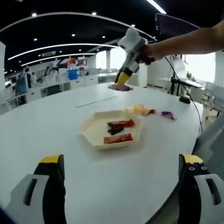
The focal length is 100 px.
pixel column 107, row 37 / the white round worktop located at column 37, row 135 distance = 5342mm
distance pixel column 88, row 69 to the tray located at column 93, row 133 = 3968mm
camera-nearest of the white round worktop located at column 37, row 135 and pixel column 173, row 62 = The white round worktop located at column 37, row 135
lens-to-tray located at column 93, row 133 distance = 327mm
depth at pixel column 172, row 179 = 152mm
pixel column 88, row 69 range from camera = 3735mm
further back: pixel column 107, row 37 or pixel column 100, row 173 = Pixel column 107, row 37
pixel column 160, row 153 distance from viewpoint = 235mm
